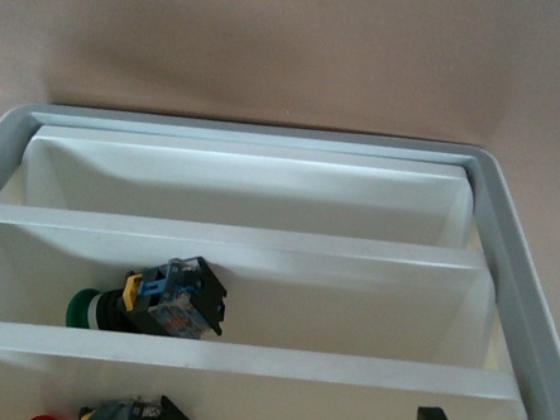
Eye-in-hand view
<question>Now determine: the spot at pixel (77, 383) or the spot at pixel (307, 47), which is farther from the camera?</question>
<answer>the spot at pixel (307, 47)</answer>
<question>Now determine: the spot at pixel (518, 270) or the spot at pixel (306, 62), which is farther from the camera?</question>
<answer>the spot at pixel (306, 62)</answer>
<question>Now determine: the spot at pixel (508, 84) or the spot at pixel (430, 373), which is farther from the camera?</question>
<answer>the spot at pixel (508, 84)</answer>
<question>what depth is the spot at pixel (305, 228) at</question>
<answer>~31.7 cm</answer>
